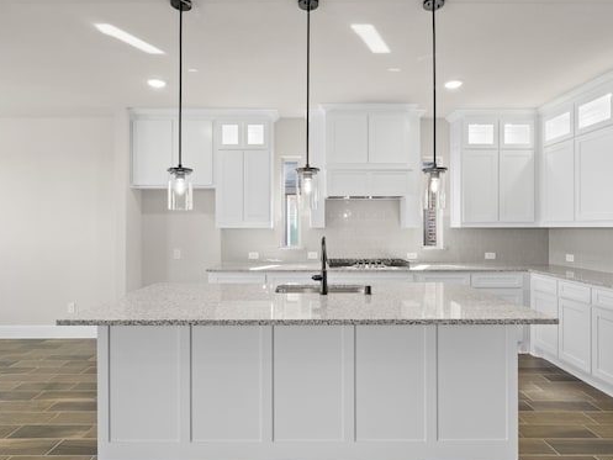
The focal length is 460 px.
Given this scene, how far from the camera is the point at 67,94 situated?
14.6 feet

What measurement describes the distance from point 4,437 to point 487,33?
4.09 m

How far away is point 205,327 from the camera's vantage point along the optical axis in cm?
250

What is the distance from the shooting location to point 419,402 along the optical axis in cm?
249

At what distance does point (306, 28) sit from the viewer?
118 inches

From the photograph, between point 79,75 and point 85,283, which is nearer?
point 79,75

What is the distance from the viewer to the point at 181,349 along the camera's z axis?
2.50 meters

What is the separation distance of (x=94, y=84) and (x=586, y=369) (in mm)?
4882

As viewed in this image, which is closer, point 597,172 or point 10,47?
point 10,47

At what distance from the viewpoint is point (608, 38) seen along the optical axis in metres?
3.18

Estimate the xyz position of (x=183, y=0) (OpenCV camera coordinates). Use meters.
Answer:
(-0.71, -1.32, 2.64)

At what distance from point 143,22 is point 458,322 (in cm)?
260

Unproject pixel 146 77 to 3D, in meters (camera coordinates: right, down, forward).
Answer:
(-1.38, -1.32, 3.98)

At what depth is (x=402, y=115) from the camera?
495 centimetres

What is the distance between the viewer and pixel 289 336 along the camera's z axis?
251 centimetres

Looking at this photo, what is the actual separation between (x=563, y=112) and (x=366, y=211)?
2.24m

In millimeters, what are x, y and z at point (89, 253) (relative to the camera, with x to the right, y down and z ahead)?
(-2531, 273, 5388)

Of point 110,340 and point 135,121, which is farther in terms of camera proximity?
point 135,121

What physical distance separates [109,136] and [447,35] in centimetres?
396

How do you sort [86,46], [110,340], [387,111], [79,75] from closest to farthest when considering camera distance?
[110,340] → [86,46] → [79,75] → [387,111]

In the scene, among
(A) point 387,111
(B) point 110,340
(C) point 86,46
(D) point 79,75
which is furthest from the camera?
(A) point 387,111

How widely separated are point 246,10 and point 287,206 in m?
2.95

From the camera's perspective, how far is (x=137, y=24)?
2961 mm
